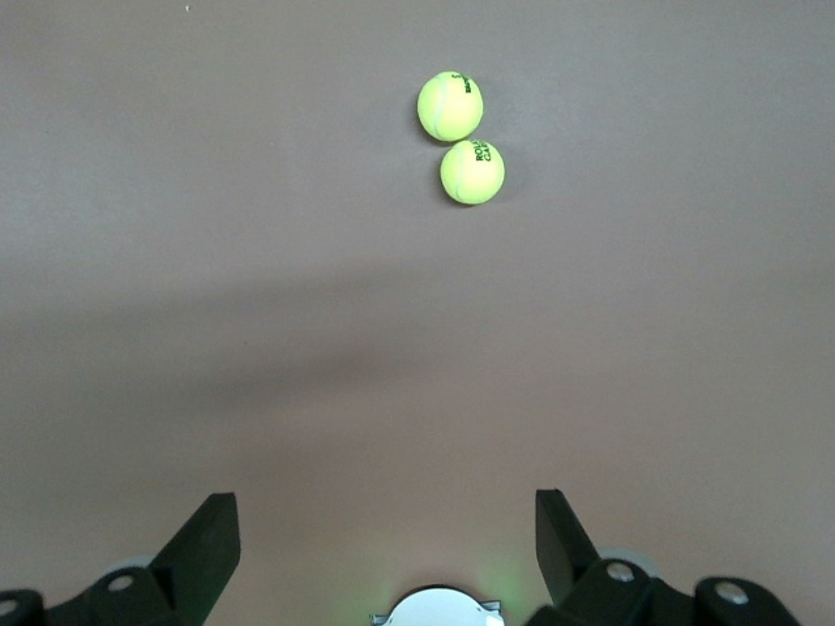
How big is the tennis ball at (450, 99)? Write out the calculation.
Physical size ≈ 6.6 cm
Edges: (450, 72), (450, 141)
Size in pixels = 141 - 72 = 69 px
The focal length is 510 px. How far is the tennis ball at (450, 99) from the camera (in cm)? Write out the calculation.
Depth = focal length * physical size / size in pixels = 510 * 6.6 / 69 = 48.8 cm
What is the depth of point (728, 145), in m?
0.57
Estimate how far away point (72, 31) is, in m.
0.53
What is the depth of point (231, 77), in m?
0.54
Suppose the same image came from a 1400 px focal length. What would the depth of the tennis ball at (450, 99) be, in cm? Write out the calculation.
Depth = focal length * physical size / size in pixels = 1400 * 6.6 / 69 = 133.9 cm
